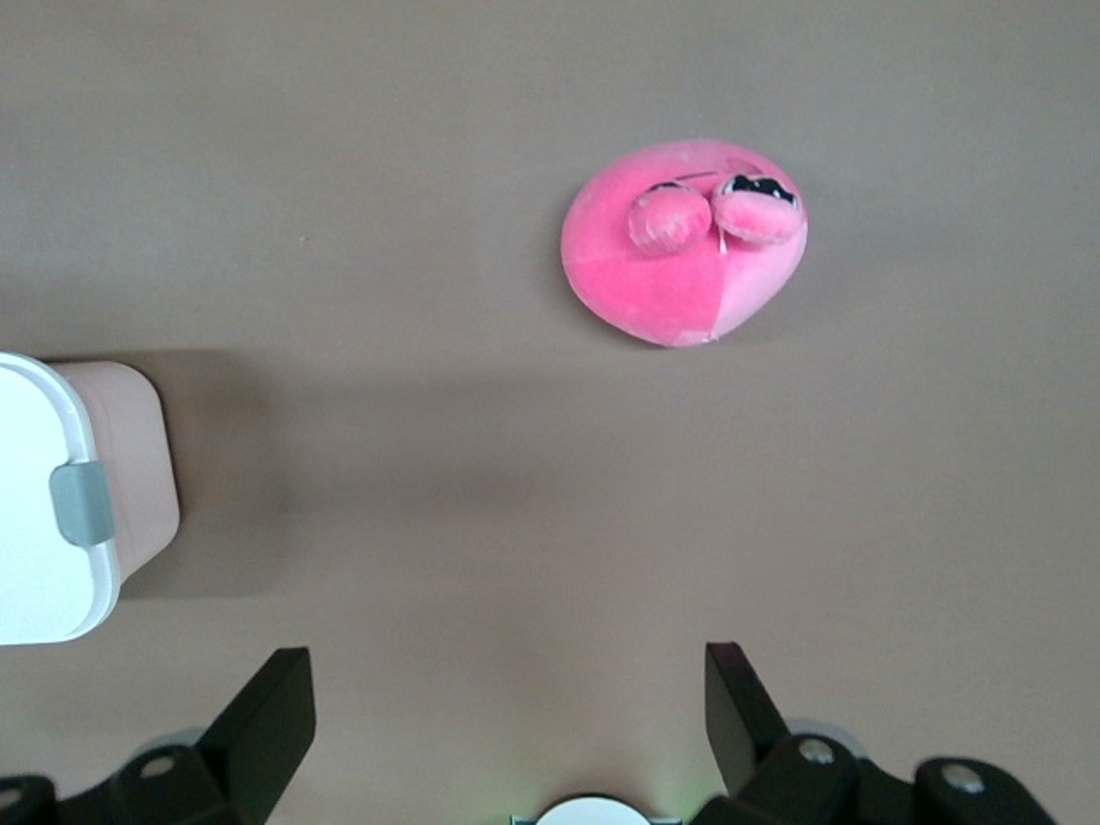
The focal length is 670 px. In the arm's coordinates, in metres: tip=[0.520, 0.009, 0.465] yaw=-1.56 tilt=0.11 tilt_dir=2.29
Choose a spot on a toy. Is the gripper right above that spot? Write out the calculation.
Toy: at (684, 236)
Going straight down, the gripper lands at: (579, 385)
Error right in the image ≈ 0.071 m
Error up in the image ≈ 0.119 m
Image right, in the arm's axes = (cos(yaw), sin(yaw)) = (cos(-1.56), sin(-1.56)) = (0.011, -1.000)
Image up, in the arm's axes = (-sin(yaw), cos(yaw)) = (1.000, 0.011)
Move = error right × image right + error up × image up = 0.071 × (0.011, -1.000) + 0.119 × (1.000, 0.011) = (0.120, -0.070) m
New position = tip + move = (0.520, 0.009) + (0.120, -0.070) = (0.640, -0.061) m
Length of the move = √(0.120² + (-0.070)²) = 0.139 m
Lined up (within 0.02 m)? 0.139 ≥ 0.02, so no
